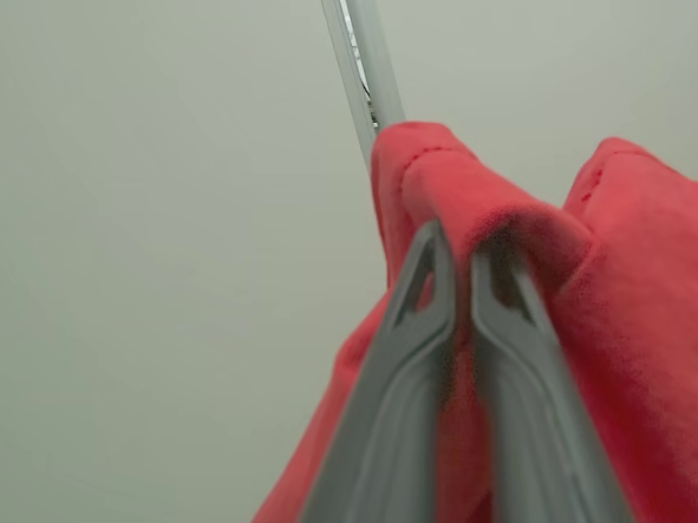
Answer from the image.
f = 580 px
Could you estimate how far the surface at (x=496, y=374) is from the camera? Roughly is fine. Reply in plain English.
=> Approximately 7 cm.
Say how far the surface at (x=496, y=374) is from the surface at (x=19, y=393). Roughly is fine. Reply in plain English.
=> I get 64 cm.
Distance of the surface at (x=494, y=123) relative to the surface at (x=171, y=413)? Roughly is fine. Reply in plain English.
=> Straight line: 56 cm.
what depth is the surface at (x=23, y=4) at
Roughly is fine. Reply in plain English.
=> It's about 59 cm away.
